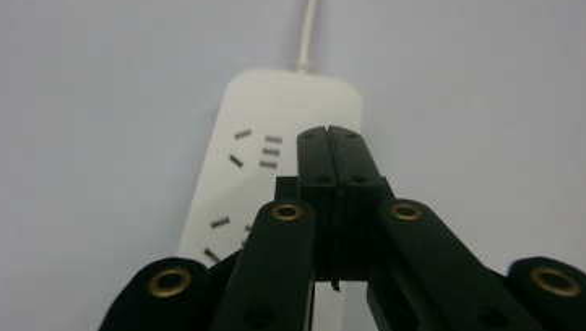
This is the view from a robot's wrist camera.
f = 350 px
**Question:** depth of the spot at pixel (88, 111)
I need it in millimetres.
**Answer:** Its depth is about 213 millimetres.

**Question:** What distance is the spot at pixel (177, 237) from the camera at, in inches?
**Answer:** Estimated at 6.9 inches.

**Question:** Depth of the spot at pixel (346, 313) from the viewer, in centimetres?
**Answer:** I'd say 16.0 centimetres.

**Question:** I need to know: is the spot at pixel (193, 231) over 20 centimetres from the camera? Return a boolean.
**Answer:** False

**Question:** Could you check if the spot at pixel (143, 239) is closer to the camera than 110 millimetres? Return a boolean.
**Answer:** False

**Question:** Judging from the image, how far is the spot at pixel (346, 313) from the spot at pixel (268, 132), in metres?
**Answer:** About 0.092 metres, straight-line.

